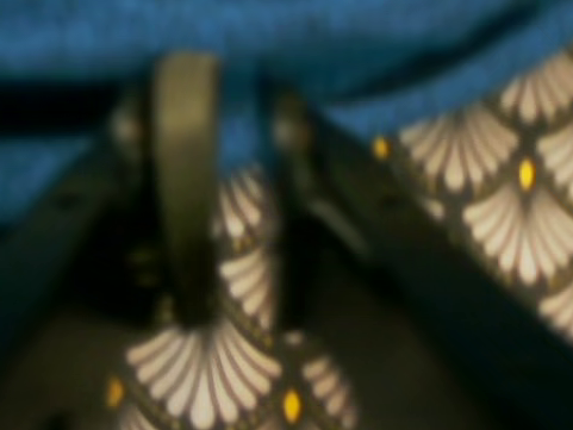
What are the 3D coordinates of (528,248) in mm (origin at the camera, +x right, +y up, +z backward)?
(58, -7, -164)

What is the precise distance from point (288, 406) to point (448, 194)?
0.201 feet

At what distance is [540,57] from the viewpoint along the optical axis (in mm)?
161

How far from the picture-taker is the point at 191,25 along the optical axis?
0.454ft

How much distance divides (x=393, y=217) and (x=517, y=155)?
0.10 m

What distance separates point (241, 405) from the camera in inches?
5.67

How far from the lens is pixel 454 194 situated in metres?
0.16

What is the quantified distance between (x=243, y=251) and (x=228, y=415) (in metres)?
0.04

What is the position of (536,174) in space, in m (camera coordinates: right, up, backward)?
(0.061, 0.010, -0.165)

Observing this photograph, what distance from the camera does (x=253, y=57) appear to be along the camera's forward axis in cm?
14.2

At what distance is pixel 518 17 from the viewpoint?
162mm

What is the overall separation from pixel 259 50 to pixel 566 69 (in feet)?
0.26

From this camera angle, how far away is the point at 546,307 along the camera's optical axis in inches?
6.47

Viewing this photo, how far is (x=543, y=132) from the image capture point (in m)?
0.17

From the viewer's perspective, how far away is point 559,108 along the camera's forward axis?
0.548ft

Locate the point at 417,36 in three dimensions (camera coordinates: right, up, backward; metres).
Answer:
(0.030, 0.042, -0.152)
